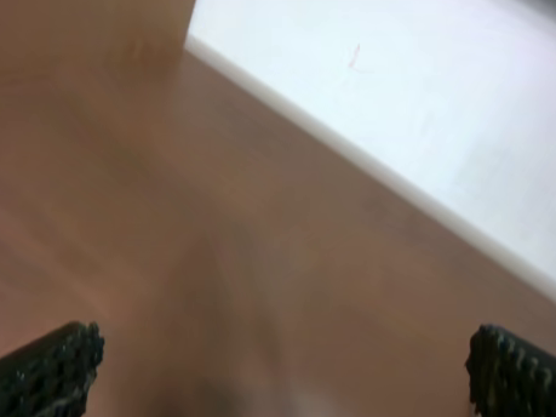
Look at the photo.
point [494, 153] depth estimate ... 0.679 meters
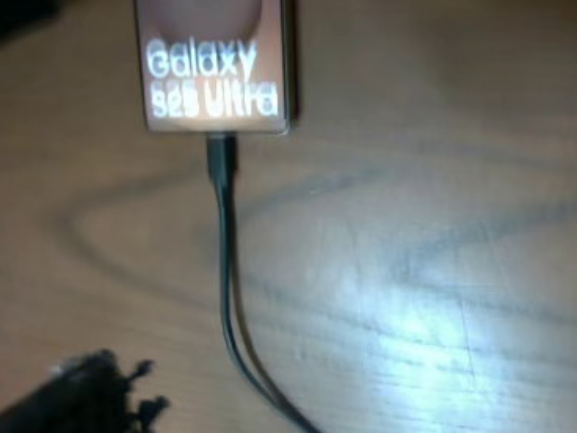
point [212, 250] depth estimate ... 0.269 meters
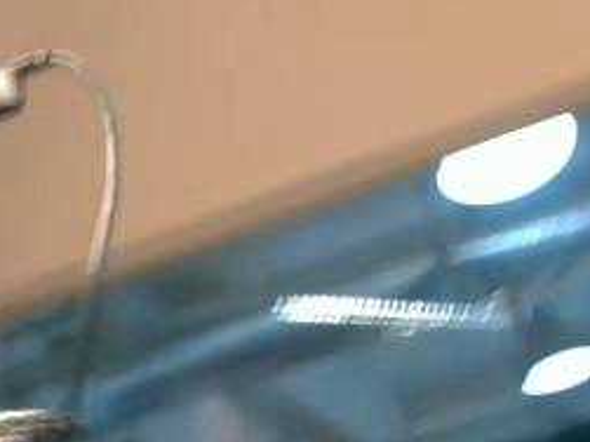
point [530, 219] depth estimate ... 2.246 meters
